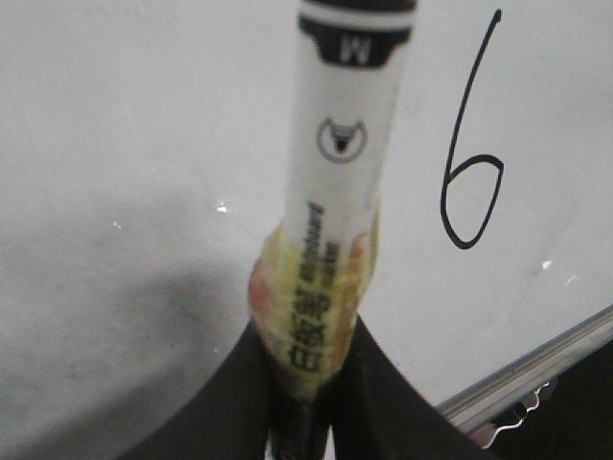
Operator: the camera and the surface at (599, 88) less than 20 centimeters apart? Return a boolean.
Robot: false
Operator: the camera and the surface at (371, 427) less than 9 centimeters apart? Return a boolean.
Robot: true
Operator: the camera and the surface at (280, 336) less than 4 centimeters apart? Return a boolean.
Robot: false
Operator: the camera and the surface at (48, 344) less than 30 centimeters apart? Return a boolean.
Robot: true
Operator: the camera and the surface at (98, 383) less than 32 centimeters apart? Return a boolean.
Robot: true
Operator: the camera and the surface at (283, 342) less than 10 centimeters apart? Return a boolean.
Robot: true
